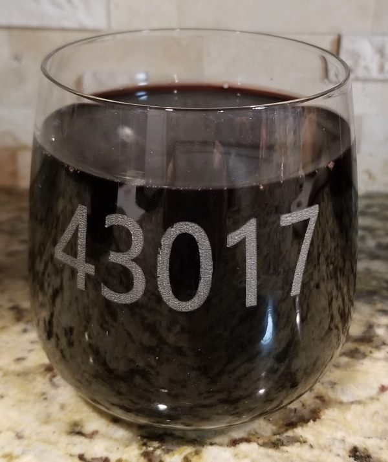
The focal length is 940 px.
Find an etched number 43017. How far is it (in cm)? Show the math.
Pixel: (165, 255)
Endpoints: (56, 257), (306, 253)
Span in the image = sqrt((306 - 56)^2 + (257 - 253)^2) = 250 px
True span ≈ 6.5 cm
Depth = focal length * true span / span in the image = 940 * 6.5 / 250 = 24.4 cm
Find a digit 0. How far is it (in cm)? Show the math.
Pixel: (203, 266)
Endpoints: (183, 310), (186, 221)
Span in the image = sqrt((186 - 183)^2 + (310 - 221)^2) = 89 px
True span ≈ 2.3 cm
Depth = focal length * true span / span in the image = 940 * 2.3 / 89 = 24.3 cm
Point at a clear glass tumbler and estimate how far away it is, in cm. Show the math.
Pixel: (194, 220)
Endpoints: (187, 428), (197, 30)
Span in the image = sqrt((197 - 187)^2 + (428 - 30)^2) = 398 px
True span ≈ 10.8 cm
Depth = focal length * true span / span in the image = 940 * 10.8 / 398 = 25.5 cm
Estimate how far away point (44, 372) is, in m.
0.319
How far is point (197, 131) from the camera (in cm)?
23.9
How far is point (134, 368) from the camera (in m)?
0.257
